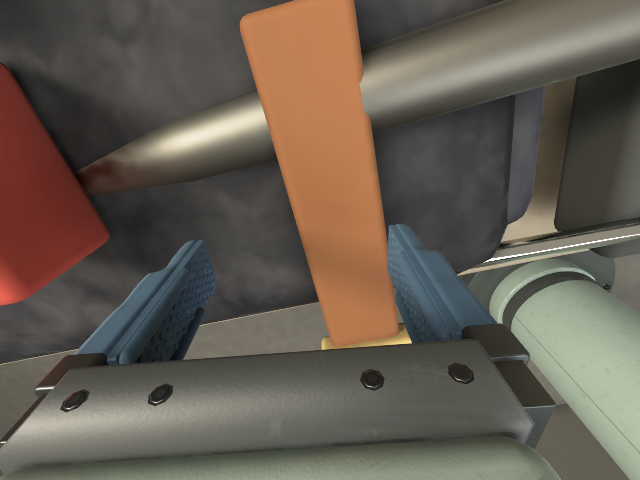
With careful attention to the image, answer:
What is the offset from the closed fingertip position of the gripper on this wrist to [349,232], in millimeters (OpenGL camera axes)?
(31, 13, -42)

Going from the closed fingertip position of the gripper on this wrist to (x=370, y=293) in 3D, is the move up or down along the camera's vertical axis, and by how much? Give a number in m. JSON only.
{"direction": "down", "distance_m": 0.033}

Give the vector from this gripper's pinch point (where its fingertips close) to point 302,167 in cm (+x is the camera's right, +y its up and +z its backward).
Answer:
(0.0, 5.3, -2.2)

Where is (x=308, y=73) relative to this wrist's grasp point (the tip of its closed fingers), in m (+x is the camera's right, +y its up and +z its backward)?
(0.005, 0.097, 0.001)

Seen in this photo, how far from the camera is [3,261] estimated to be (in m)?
0.142

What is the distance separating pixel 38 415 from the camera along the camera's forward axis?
0.056 m

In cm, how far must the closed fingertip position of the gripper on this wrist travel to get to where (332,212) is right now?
4.8

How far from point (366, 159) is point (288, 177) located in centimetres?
4.9

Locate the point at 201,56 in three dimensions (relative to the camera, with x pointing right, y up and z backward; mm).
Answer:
(-69, 107, -166)

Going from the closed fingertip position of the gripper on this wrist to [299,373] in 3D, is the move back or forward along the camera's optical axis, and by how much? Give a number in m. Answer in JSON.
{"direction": "back", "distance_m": 0.093}

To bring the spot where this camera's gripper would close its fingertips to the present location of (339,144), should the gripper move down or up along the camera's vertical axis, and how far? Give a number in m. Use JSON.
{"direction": "up", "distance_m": 0.065}

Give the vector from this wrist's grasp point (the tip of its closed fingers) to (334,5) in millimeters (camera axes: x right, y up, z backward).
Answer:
(18, 123, 14)

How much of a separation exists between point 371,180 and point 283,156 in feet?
0.185

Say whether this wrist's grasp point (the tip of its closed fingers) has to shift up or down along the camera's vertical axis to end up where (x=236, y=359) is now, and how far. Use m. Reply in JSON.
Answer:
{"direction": "down", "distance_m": 0.019}

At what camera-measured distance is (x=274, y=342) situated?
1063 mm

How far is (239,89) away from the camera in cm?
17.4

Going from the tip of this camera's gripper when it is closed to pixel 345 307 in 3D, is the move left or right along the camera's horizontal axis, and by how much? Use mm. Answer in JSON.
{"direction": "right", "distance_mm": 31}

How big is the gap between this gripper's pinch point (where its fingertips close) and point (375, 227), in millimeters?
66

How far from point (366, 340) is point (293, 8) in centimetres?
22.9

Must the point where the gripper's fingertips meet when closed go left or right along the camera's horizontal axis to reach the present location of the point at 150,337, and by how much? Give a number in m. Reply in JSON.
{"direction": "left", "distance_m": 0.044}
